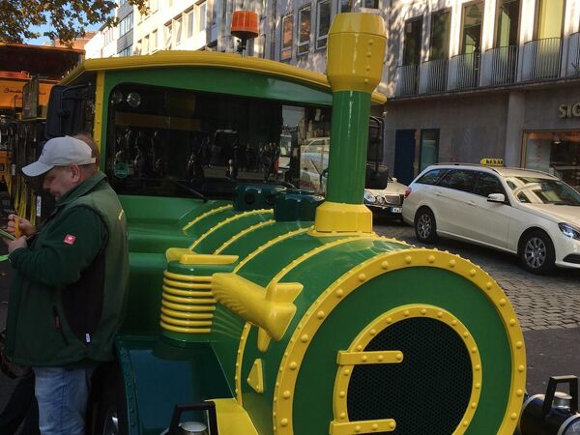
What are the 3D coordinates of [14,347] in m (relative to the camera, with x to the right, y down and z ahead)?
(-1.12, 0.53, 2.62)

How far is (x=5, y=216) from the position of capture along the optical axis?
1292cm

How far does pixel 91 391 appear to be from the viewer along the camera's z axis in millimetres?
2922

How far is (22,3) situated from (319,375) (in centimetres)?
1476

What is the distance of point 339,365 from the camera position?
208 cm

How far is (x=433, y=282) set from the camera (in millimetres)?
2201

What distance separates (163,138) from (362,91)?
5.54 ft

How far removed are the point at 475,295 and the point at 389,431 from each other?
556 mm

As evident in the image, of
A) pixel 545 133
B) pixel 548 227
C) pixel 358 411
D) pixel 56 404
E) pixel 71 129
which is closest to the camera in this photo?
pixel 358 411

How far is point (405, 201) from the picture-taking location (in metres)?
13.6

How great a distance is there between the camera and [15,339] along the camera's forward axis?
8.61 feet

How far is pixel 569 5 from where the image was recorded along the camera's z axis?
16.8m

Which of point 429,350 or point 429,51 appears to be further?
point 429,51

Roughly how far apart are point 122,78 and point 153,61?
20 centimetres

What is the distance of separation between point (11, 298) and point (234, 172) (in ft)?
5.55

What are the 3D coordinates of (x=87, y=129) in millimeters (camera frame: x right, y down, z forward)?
(-1144, -500, 3644)

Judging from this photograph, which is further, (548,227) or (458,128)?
(458,128)

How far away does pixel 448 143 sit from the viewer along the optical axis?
21.2m

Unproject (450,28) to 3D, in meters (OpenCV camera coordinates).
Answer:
(5.14, -6.03, 20.71)

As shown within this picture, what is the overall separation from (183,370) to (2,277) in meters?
6.37

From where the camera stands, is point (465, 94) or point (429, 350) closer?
point (429, 350)

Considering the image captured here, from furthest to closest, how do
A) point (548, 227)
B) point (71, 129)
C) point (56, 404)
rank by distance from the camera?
point (548, 227) → point (71, 129) → point (56, 404)

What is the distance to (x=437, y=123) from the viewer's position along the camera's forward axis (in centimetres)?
2169
